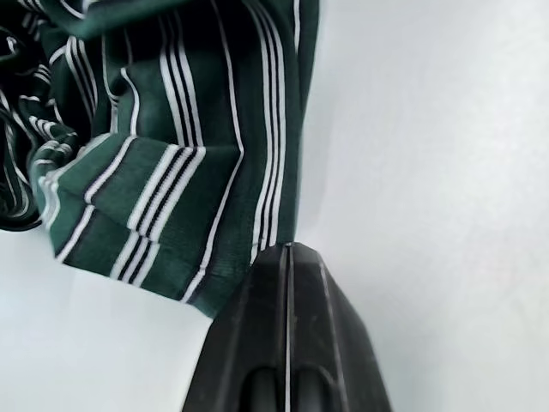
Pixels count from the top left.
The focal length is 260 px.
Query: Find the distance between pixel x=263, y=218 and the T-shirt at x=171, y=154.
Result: 43 millimetres
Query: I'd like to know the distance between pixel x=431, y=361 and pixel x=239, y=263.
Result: 70 millimetres
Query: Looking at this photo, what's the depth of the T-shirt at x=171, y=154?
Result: 100 millimetres
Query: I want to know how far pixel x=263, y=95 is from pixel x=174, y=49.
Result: 40 millimetres
